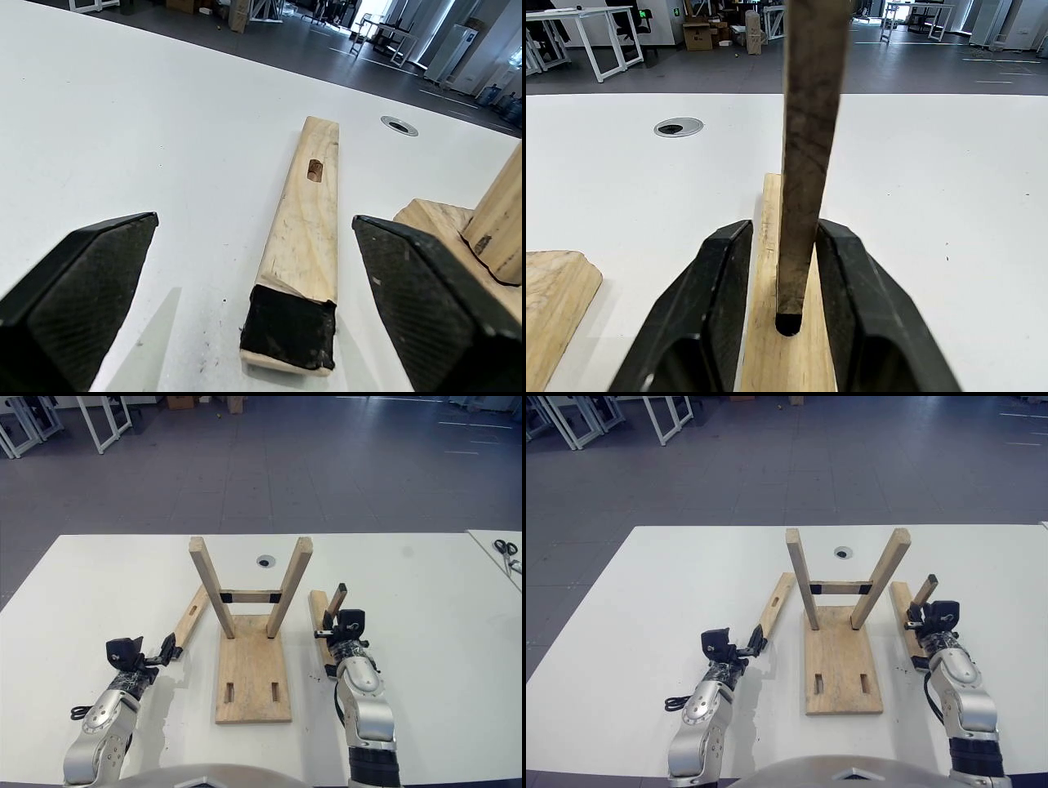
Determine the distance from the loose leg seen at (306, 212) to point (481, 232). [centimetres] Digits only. 10.5
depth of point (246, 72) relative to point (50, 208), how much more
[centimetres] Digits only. 24.0
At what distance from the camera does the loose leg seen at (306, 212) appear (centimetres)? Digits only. 14.8
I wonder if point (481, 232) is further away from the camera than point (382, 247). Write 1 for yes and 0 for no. 1
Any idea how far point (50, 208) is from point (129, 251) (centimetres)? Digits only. 9.5
